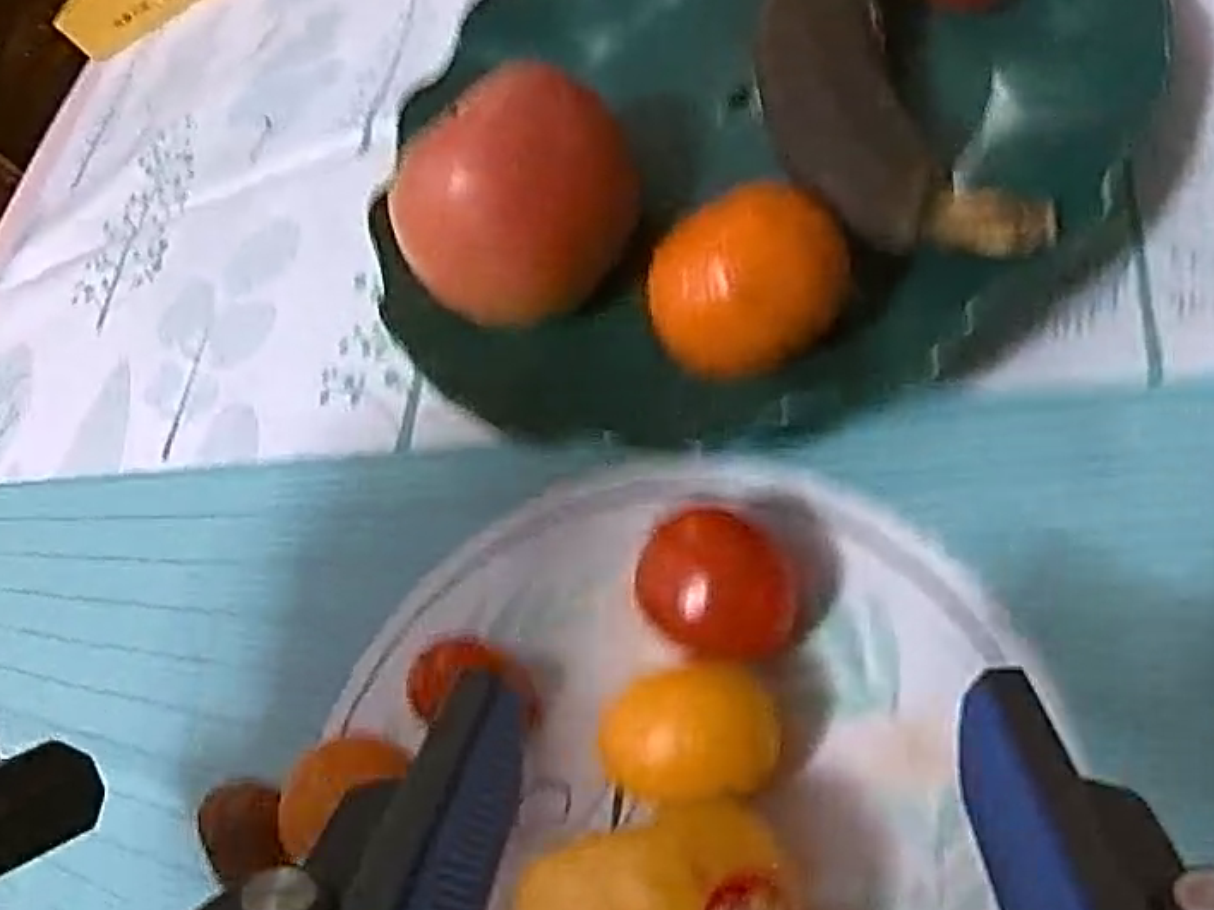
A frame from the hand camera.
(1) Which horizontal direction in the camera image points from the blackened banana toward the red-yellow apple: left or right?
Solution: Left
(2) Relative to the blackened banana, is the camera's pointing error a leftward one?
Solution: Yes
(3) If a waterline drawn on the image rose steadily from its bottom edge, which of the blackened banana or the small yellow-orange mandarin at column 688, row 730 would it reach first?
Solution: The small yellow-orange mandarin
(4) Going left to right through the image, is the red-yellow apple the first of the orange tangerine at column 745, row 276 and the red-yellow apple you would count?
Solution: Yes
